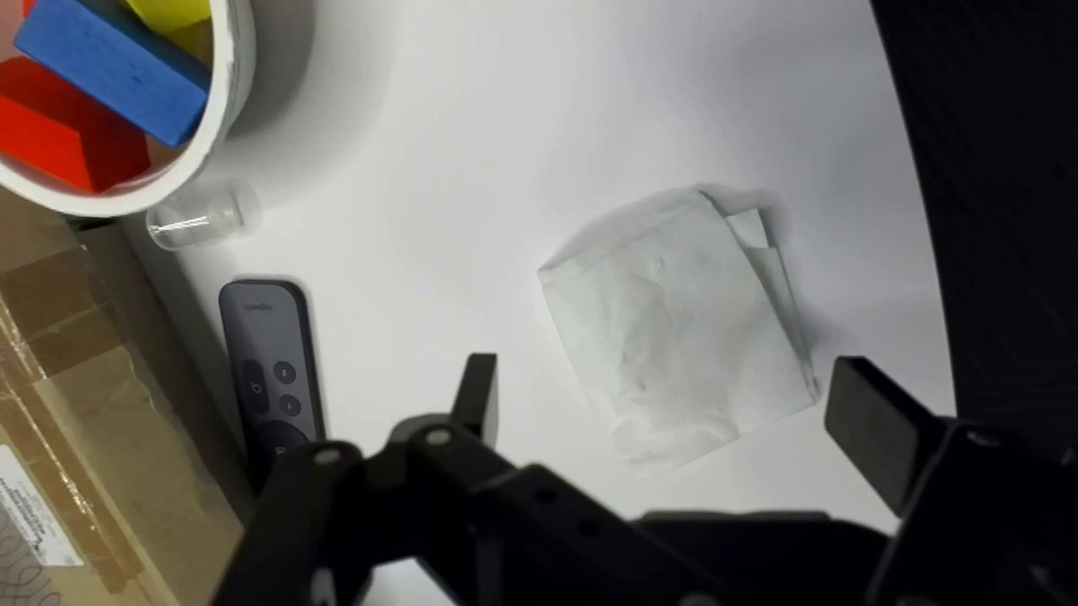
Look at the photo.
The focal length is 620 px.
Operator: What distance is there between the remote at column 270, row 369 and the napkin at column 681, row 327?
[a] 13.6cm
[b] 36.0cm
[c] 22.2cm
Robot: c
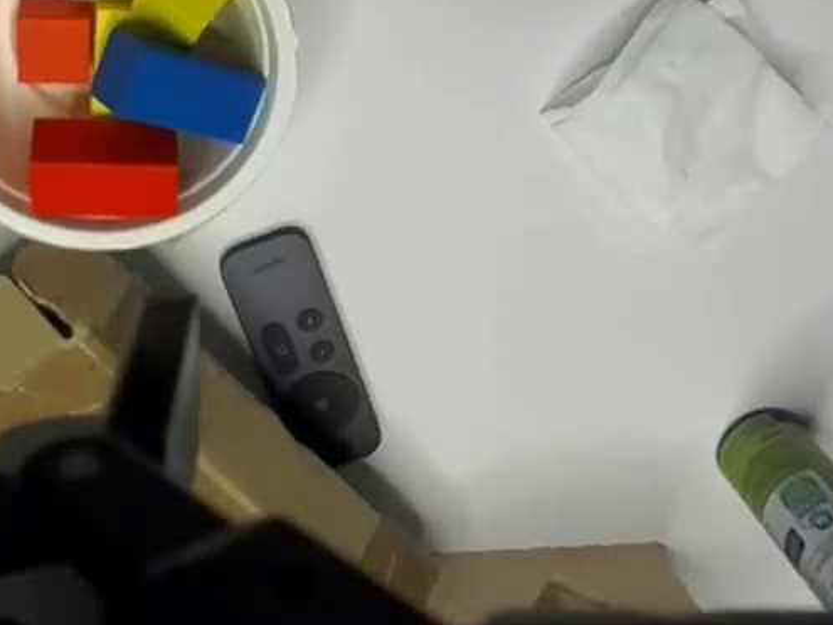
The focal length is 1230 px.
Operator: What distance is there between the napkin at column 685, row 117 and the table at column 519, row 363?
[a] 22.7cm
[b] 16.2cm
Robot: b
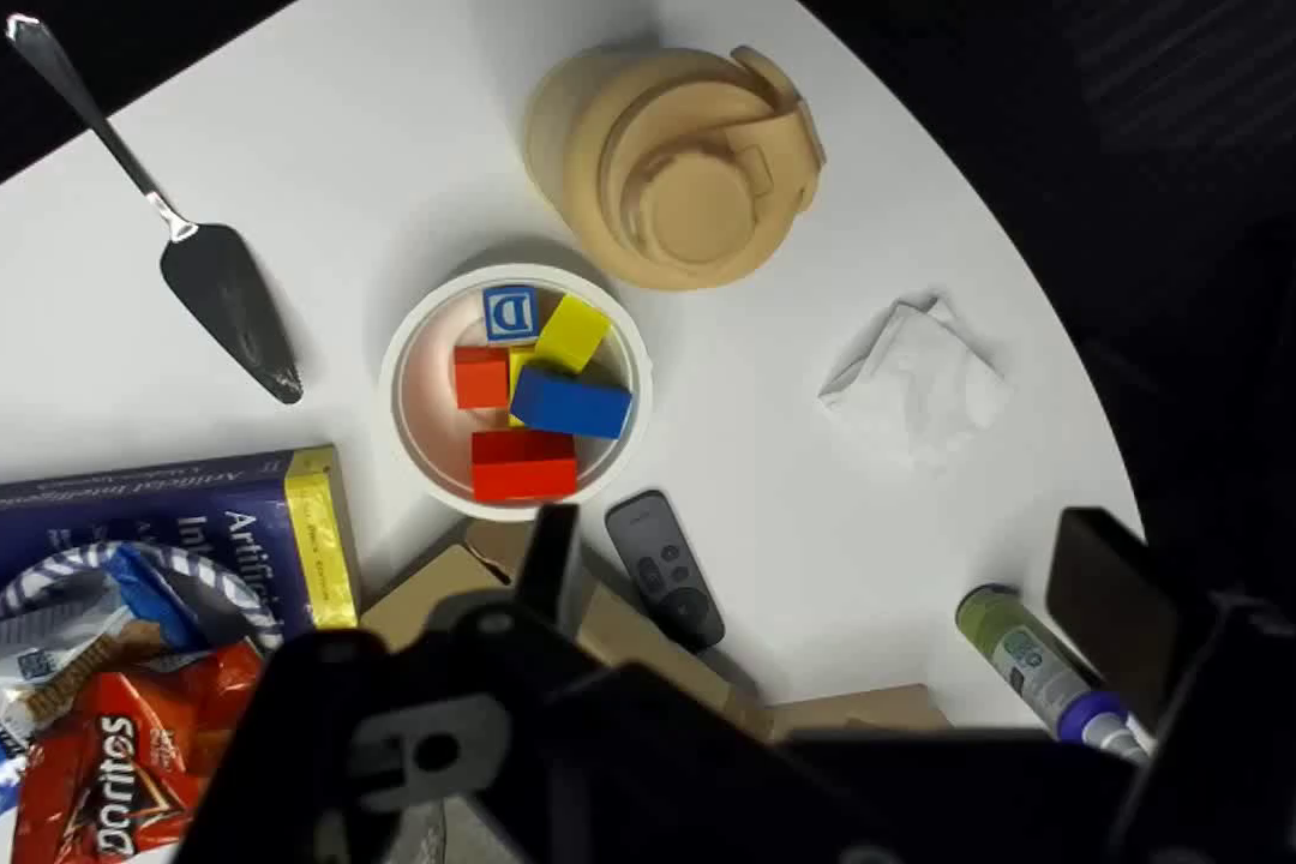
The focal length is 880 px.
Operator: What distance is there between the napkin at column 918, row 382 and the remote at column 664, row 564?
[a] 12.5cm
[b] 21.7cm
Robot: b
